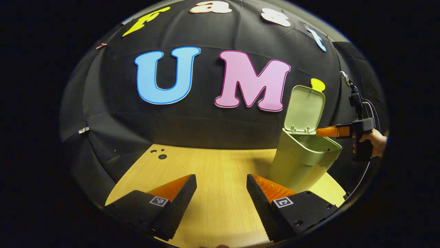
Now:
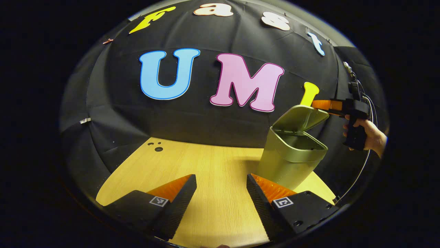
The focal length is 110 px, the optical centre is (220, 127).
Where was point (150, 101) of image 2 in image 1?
[149, 106]
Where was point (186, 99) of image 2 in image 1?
[189, 102]
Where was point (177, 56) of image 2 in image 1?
[175, 56]
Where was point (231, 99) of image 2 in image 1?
[237, 99]
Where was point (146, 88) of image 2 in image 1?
[144, 92]
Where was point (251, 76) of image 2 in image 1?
[257, 74]
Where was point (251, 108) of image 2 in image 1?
[259, 108]
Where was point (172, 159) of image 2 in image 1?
[178, 167]
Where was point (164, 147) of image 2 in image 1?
[168, 154]
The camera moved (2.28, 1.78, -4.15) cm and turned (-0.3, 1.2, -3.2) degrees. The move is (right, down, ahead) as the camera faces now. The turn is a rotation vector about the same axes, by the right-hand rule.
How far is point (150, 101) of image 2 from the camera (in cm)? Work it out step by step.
Match in image 1: (149, 106)
Lens distortion: too large to triangulate
Depth ~ 51.8 cm
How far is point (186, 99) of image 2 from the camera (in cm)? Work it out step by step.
Match in image 1: (189, 102)
Lens distortion: too large to triangulate
Depth ~ 52.8 cm
